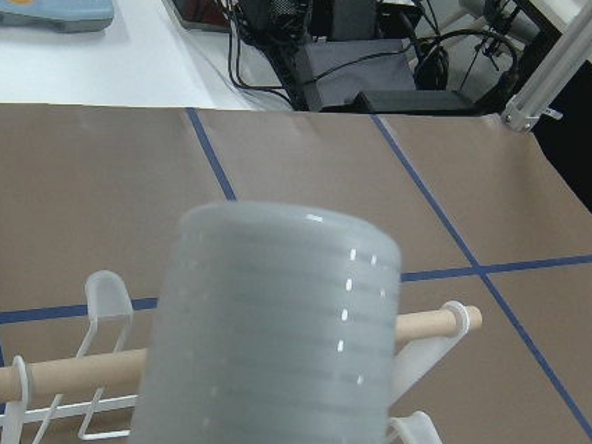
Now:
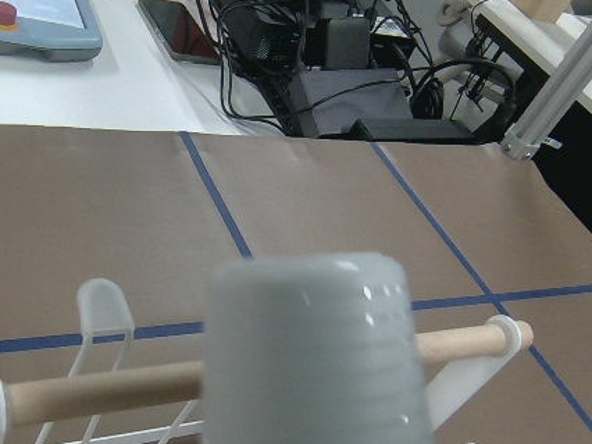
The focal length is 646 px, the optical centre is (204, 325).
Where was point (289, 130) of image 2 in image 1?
[296, 100]
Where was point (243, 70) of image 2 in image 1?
[252, 38]
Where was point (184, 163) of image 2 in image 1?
[189, 140]
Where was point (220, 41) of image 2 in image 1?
[228, 6]
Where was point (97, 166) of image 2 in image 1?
[108, 143]
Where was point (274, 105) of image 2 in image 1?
[281, 74]
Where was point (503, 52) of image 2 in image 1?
[520, 10]
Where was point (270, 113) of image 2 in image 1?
[277, 83]
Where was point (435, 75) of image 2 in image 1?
[441, 44]
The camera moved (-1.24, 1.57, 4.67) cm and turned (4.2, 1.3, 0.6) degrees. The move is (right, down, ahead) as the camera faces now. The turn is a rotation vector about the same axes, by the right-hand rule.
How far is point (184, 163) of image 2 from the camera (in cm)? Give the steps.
In image 1: (189, 140)
Lens distortion: small
With the camera's turn undone = (189, 140) rotated by (-4.2, -1.3, -0.6) degrees = (173, 190)
Parallax in y = 190 - 163 = 27 px
Pixels from centre = 190 - 325 = -135 px
Depth = (focal length * move down - pixels from centre * move ahead) / parallax = (646 * 1.57 - (-135) * 4.67) / 27 = (1014.22 - (-630.45)) / 27 = 1644.67 / 27 = 60.9 cm
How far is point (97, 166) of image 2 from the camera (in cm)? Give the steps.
In image 1: (108, 143)
Lens distortion: small
With the camera's turn undone = (108, 143) rotated by (-4.2, -1.3, -0.6) degrees = (93, 194)
Parallax in y = 194 - 166 = 28 px
Pixels from centre = 194 - 325 = -131 px
Depth = (focal length * move down - pixels from centre * move ahead) / parallax = (646 * 1.57 - (-131) * 4.67) / 28 = (1014.22 - (-611.77)) / 28 = 1625.99 / 28 = 58.1 cm
